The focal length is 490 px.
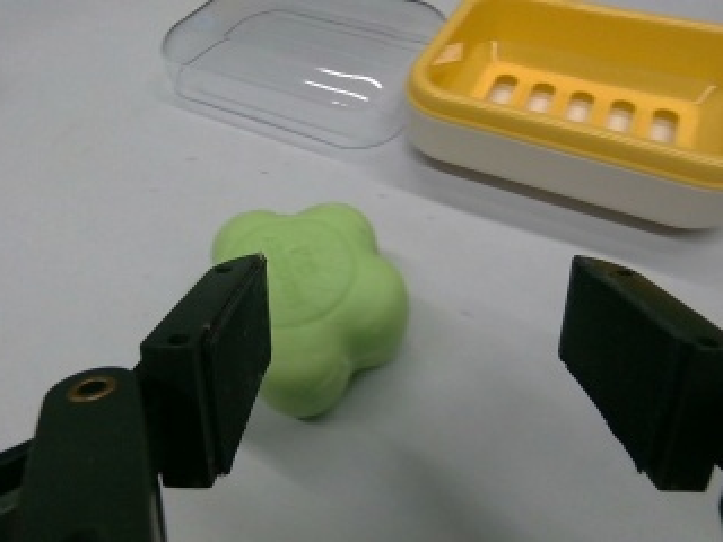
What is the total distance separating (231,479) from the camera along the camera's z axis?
13.9 centimetres

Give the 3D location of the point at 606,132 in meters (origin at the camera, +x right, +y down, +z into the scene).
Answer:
(0.081, -0.046, 0.160)

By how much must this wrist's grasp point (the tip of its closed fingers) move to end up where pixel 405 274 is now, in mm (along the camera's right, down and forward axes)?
(4, -5, 64)

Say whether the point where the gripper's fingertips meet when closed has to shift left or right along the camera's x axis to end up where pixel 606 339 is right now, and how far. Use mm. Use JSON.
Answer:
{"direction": "right", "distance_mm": 31}

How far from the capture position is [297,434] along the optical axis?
0.476 feet

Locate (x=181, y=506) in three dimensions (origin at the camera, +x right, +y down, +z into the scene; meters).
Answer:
(-0.049, 0.065, 0.135)

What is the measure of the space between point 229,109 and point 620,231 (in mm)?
184

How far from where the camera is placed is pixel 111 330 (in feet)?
0.562

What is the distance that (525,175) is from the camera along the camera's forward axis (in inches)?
7.23

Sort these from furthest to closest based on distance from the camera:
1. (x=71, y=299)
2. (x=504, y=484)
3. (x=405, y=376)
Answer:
(x=71, y=299)
(x=405, y=376)
(x=504, y=484)

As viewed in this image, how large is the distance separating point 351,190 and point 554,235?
8.2cm

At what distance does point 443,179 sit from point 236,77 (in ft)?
0.425

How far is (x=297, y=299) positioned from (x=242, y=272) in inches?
1.65

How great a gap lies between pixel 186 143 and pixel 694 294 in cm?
21.6

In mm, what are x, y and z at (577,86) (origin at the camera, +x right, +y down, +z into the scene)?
(98, -83, 218)

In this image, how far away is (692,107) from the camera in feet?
0.673

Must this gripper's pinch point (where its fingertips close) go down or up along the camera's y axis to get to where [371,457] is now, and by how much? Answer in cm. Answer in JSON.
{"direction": "down", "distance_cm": 4.7}

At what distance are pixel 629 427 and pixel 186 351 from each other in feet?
0.226

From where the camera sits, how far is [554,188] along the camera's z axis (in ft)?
0.597

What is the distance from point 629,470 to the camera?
0.435 feet

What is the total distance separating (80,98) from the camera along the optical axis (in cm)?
25.7

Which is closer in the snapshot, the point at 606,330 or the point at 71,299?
the point at 606,330

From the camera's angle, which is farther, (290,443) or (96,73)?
(96,73)

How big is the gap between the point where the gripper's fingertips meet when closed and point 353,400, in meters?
0.052

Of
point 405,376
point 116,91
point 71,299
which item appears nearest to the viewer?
point 405,376

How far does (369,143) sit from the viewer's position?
0.219 meters

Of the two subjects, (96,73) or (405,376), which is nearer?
(405,376)
